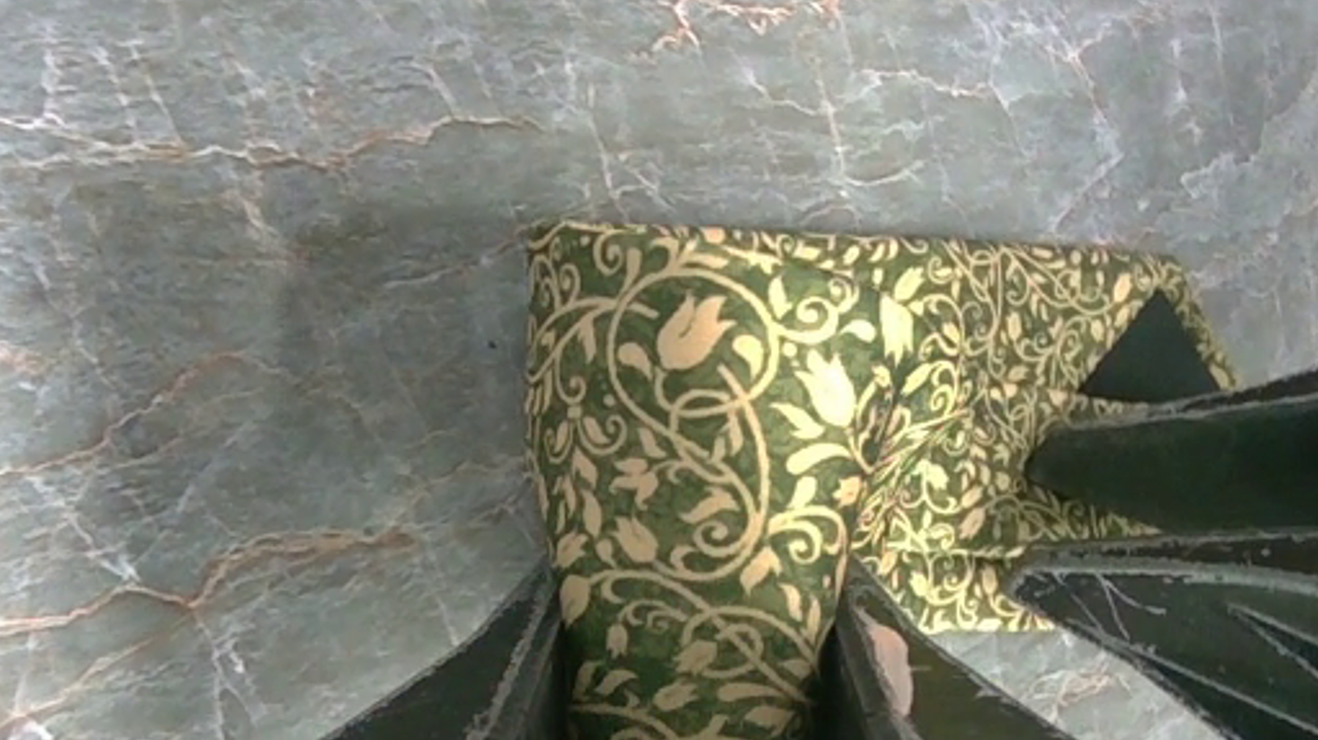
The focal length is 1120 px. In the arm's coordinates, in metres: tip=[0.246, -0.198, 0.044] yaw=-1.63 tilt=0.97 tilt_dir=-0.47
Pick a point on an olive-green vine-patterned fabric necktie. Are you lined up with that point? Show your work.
Olive-green vine-patterned fabric necktie: at (798, 390)
Spot straight below the gripper: (589, 545)
Error right in the image ≈ -0.013 m, ignoring height (the point only appears right of the landing spot because of the viewpoint)
Error up in the image ≈ 0.023 m
Image right, in the arm's axes = (cos(yaw), sin(yaw)) = (cos(-1.63), sin(-1.63)) = (-0.059, -0.998)
Image up, in the arm's axes = (-sin(yaw), cos(yaw)) = (0.998, -0.059)
Move = error right · image right + error up · image up = -0.013 · (-0.059, -0.998) + 0.023 · (0.998, -0.059) = (0.024, 0.012) m
Target = tip + move = (0.246, -0.198) + (0.024, 0.012) = (0.270, -0.186) m
Distance to move = √(0.024² + 0.012²) = 0.027 m
Lined up (within 0.02 m)? 0.027 ≥ 0.02, so no
